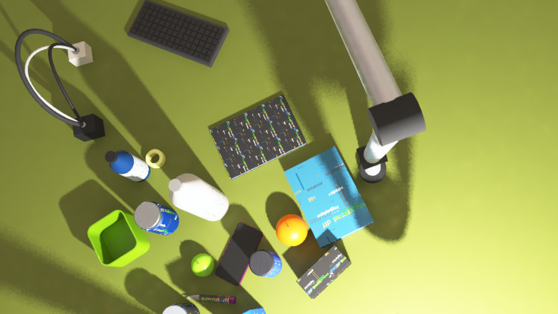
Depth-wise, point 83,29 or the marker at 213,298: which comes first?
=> The marker at 213,298.
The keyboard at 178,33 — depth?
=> Roughly 1.69 m.
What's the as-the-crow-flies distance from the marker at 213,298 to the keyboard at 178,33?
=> Roughly 0.80 m.
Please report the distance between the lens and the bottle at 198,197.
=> Roughly 1.31 m.
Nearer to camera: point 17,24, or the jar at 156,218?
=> The jar at 156,218.
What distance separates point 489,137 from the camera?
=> Roughly 1.47 m.
